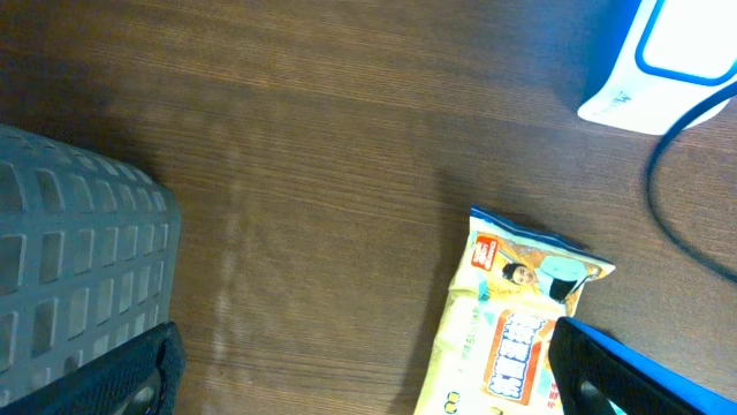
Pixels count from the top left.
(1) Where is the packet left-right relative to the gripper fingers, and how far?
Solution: 12.7 cm right
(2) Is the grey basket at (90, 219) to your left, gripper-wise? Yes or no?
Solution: yes
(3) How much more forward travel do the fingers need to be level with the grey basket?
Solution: 11.2 cm
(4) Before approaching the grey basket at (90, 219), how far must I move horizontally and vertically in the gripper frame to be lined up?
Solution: 15.7 cm left; 2.5 cm down
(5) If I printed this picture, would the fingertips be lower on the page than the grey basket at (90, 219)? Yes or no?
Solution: yes
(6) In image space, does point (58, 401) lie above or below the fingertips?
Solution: below
